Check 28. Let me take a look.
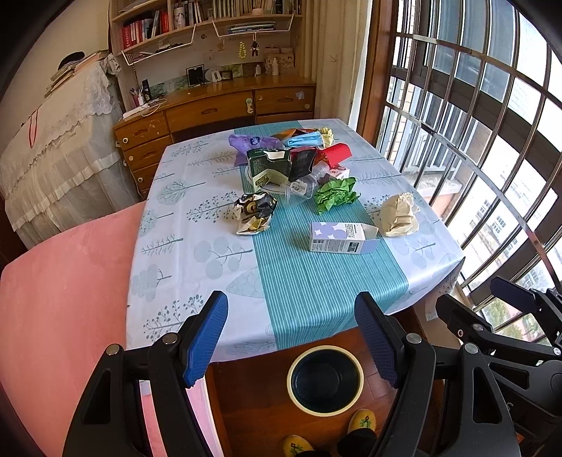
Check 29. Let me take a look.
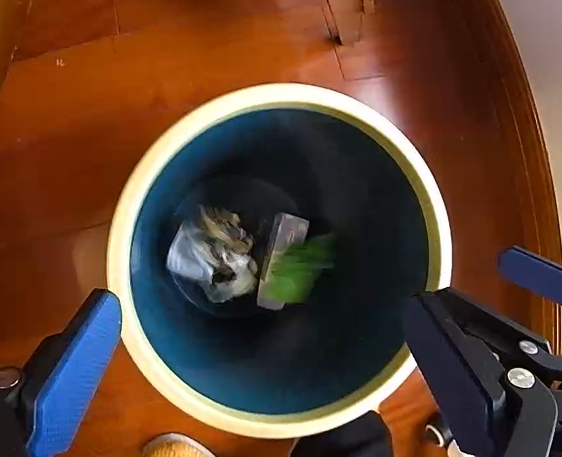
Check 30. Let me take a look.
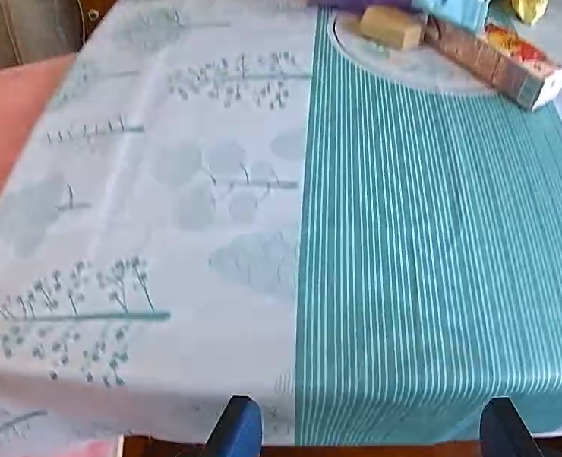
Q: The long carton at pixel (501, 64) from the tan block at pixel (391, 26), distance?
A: 4.3 inches
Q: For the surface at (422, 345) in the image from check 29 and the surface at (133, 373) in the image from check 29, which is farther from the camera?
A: the surface at (133, 373) in the image from check 29
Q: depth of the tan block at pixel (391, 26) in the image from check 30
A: 15.9 inches
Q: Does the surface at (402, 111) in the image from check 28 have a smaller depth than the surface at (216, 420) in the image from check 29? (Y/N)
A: N
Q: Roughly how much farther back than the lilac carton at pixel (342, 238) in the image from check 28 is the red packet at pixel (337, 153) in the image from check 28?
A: 3.2 inches
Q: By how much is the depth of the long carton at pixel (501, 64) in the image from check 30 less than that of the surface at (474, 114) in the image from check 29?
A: 7.3 inches
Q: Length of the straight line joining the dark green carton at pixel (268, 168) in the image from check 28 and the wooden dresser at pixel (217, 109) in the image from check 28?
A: 32.6 inches
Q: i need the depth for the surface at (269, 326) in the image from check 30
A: 9.9 inches
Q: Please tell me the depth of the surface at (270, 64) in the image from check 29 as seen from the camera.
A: 17.9 inches
